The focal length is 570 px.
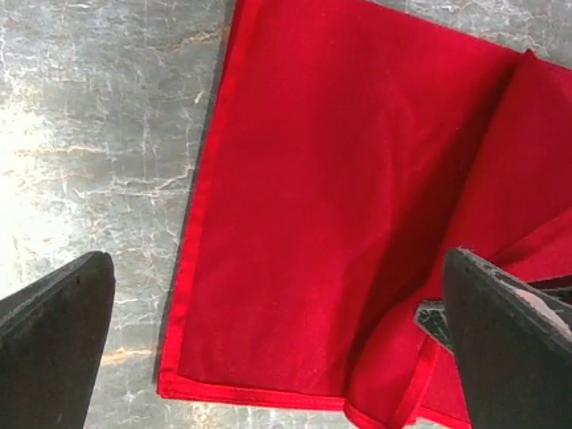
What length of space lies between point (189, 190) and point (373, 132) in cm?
10.6

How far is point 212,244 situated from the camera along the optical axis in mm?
301

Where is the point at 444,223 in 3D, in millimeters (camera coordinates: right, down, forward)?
(94, 5, 340)

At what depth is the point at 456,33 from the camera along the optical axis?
0.320 metres

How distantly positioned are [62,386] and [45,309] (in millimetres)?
19

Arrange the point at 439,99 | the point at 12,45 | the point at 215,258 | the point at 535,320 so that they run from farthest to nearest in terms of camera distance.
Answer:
the point at 439,99
the point at 215,258
the point at 12,45
the point at 535,320

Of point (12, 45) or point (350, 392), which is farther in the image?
point (350, 392)

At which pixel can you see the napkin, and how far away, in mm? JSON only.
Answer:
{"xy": [336, 164], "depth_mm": 314}

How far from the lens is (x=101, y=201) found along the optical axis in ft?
0.922

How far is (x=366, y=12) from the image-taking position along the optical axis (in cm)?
29.9

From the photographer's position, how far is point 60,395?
0.375ft

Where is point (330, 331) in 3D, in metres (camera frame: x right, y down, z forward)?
(0.026, 0.068, 0.336)

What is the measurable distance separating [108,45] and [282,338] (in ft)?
0.594

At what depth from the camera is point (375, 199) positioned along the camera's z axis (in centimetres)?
32.6

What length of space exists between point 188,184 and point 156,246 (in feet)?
0.118

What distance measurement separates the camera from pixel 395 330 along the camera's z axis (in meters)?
0.312

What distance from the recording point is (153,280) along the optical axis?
29.8 centimetres

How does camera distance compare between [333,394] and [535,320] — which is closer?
[535,320]
